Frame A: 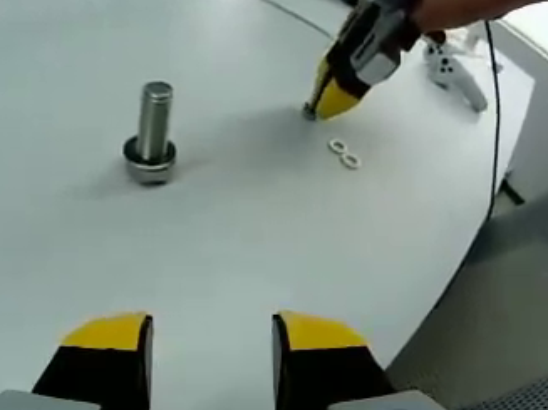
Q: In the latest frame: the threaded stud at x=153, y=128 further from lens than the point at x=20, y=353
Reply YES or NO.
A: YES.
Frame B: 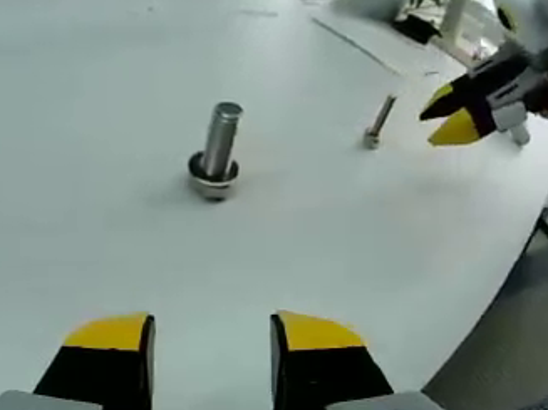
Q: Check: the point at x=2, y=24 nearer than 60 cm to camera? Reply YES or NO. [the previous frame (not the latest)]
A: YES.
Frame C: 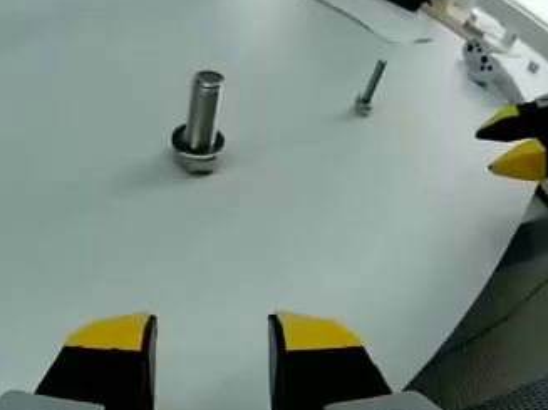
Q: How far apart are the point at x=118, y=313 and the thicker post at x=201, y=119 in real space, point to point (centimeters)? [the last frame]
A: approx 12.4 cm
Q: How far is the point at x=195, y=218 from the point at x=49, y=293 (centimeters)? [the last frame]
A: 9.8 cm
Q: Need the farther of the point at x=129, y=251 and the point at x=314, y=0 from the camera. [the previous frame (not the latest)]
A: Looks like the point at x=314, y=0.
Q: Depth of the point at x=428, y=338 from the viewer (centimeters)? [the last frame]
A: Approximately 20.3 cm.
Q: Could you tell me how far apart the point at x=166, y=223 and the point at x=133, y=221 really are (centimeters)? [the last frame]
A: They're about 2.0 cm apart.
